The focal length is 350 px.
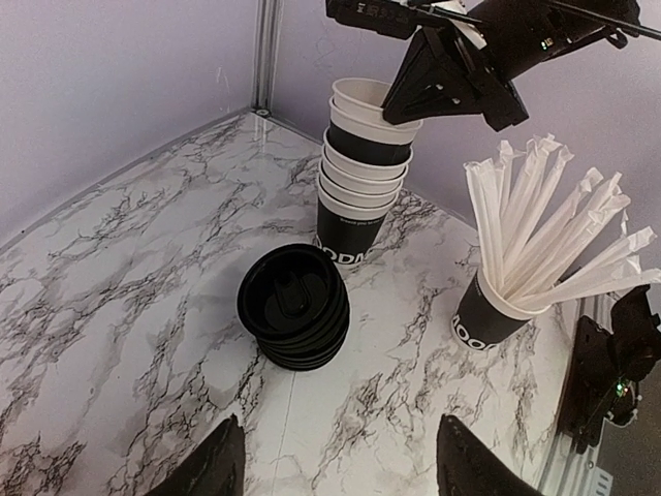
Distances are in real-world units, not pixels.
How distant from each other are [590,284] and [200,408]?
0.353 m

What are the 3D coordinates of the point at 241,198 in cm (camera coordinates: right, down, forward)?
(-13.7, -8.1, 48.3)

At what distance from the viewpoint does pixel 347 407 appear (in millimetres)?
315

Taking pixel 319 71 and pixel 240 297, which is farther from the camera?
pixel 319 71

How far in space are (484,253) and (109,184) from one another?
531mm

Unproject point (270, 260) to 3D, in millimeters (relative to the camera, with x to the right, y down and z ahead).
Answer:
(-59, 5, 305)

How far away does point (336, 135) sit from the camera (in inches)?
12.06

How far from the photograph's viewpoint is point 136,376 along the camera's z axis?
29.4 centimetres

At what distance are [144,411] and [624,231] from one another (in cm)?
46.7

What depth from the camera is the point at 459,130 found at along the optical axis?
0.519 meters

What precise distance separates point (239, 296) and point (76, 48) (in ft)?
1.395

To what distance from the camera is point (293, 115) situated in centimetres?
70.1

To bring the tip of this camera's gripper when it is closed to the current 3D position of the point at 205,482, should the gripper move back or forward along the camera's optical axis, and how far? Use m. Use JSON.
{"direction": "back", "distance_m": 0.030}

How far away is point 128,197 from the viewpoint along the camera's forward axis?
1.479 feet

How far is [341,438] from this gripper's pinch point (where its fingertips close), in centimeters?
23.3

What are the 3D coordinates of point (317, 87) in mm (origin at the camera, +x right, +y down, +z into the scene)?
(-38, -328, 630)

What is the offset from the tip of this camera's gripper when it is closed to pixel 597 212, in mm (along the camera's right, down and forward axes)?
(173, -82, 95)

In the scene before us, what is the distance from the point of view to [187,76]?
527mm

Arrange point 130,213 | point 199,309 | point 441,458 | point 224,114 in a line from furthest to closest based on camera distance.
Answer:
point 224,114
point 130,213
point 199,309
point 441,458

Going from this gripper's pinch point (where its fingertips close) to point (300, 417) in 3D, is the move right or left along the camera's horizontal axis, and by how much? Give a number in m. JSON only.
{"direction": "left", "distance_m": 0.035}

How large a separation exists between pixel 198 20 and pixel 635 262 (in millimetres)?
667

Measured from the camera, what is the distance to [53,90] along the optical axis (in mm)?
335

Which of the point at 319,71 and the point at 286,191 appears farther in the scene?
the point at 319,71

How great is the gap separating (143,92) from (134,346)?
0.409 metres

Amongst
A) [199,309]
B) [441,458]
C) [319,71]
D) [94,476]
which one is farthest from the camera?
[319,71]

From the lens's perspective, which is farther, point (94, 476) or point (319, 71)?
point (319, 71)

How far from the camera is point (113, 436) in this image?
0.819 ft
